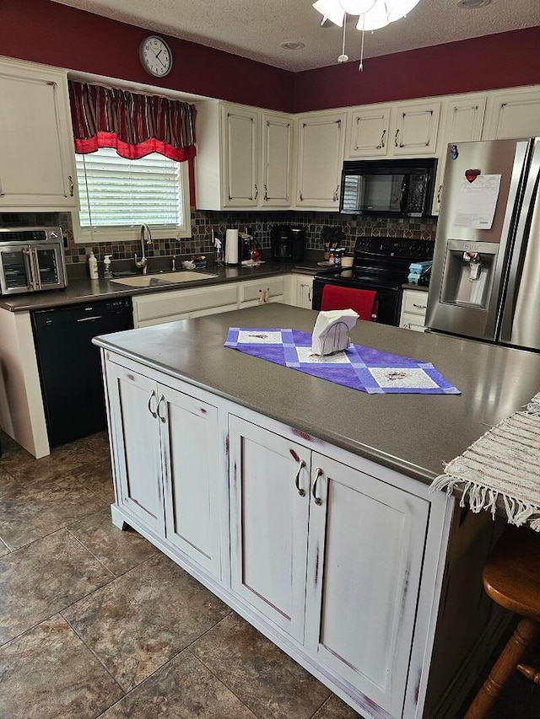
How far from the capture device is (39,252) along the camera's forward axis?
2871 millimetres

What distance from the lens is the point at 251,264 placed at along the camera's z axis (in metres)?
4.43

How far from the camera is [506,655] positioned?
48.2 inches

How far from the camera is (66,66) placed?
2.95m

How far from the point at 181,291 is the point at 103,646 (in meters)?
2.30

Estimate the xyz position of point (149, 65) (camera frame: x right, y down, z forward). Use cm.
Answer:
(-82, -201, 331)

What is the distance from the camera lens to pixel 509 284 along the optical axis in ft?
9.31

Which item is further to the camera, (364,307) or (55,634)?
(364,307)

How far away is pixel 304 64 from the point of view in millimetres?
4117

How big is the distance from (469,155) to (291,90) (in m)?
2.24

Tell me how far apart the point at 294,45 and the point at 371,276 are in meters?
1.82

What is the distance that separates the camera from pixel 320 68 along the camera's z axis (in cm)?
420

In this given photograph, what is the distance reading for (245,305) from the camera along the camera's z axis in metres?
3.96

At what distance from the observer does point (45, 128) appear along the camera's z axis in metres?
2.83

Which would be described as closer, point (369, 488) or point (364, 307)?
point (369, 488)

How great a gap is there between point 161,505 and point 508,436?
1.36m

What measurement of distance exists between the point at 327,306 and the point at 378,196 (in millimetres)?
1093

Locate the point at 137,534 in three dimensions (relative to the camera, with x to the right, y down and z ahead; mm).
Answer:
(-629, 831, 2293)

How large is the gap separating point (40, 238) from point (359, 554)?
2.58 meters

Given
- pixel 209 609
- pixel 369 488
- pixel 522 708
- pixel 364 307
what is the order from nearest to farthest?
pixel 369 488 < pixel 522 708 < pixel 209 609 < pixel 364 307

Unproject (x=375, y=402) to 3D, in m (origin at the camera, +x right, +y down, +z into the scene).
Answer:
(0.32, 0.13, 1.45)

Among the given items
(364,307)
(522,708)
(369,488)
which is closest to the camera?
(369,488)
